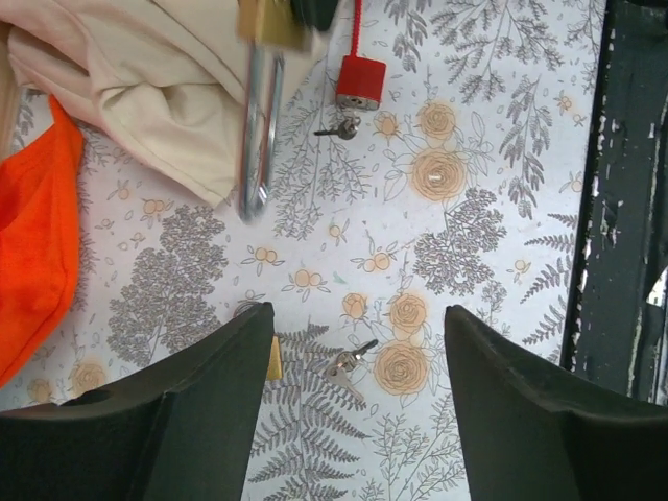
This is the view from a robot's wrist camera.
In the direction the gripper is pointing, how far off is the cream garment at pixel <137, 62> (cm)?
18.7

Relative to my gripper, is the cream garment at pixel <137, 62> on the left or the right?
left

